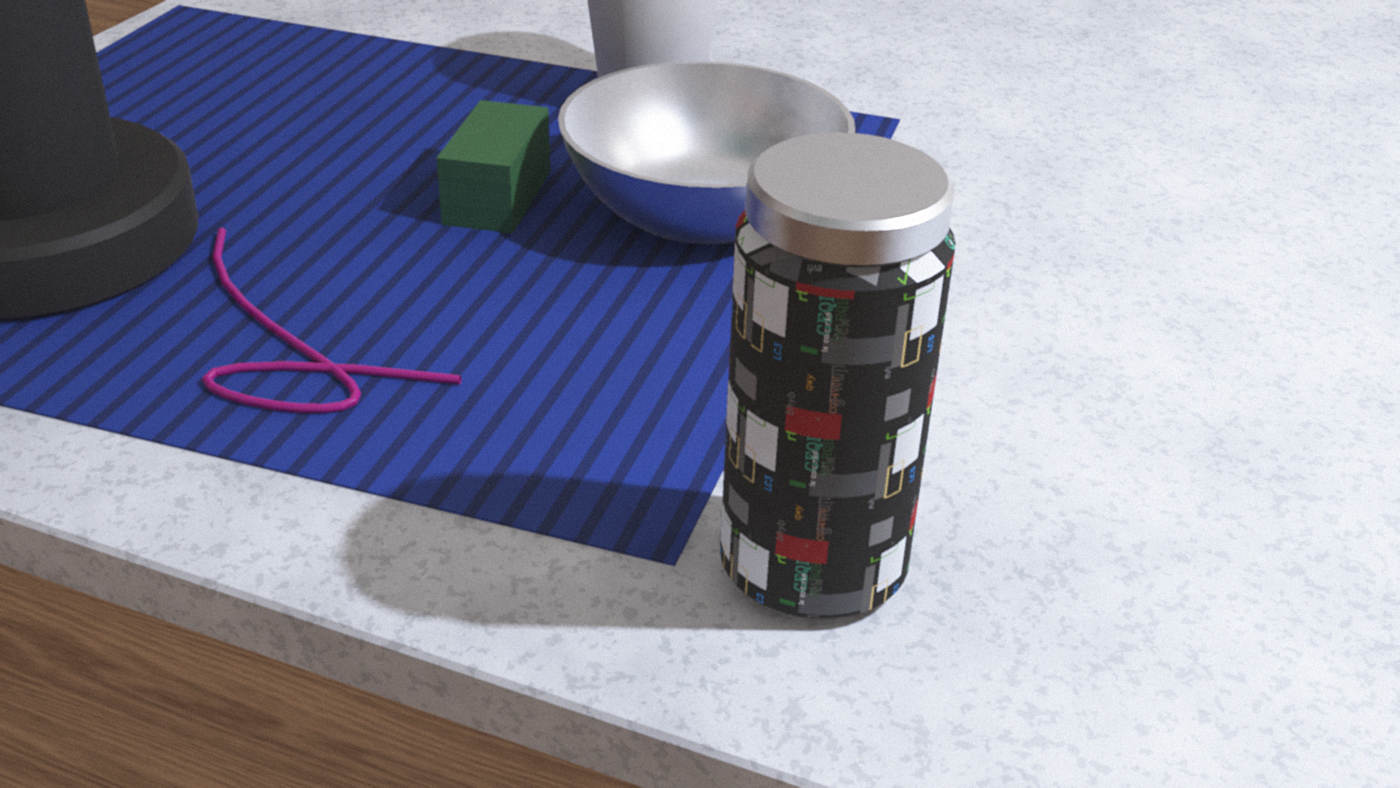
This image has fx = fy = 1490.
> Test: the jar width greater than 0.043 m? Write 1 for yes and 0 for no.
1
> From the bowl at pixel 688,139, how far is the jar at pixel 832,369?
0.354 m.
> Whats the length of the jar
0.159 m.
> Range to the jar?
0.441 m.
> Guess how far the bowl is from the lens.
0.770 m.
